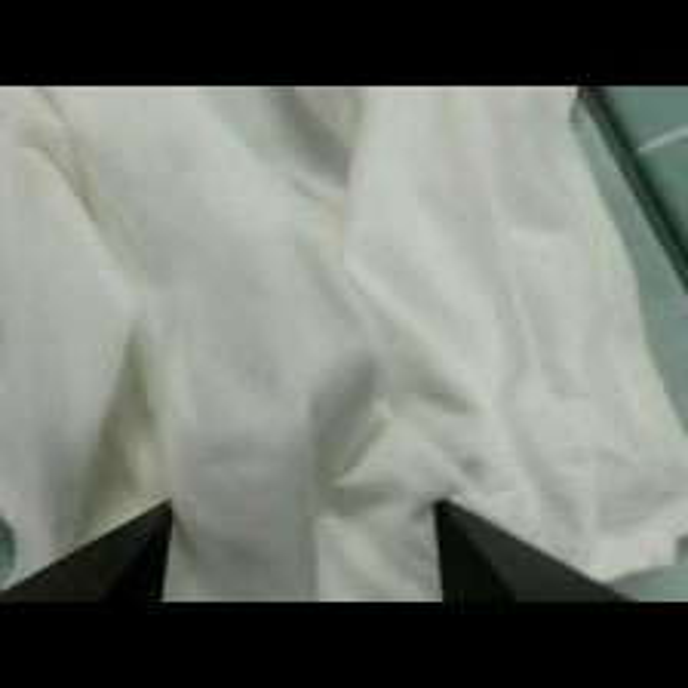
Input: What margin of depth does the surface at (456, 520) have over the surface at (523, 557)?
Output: around 25 millimetres
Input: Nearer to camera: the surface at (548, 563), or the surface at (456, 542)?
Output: the surface at (548, 563)
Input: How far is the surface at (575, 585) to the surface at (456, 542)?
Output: around 40 millimetres
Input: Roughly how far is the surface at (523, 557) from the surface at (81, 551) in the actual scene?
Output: around 97 millimetres
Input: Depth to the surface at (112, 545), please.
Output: around 159 millimetres
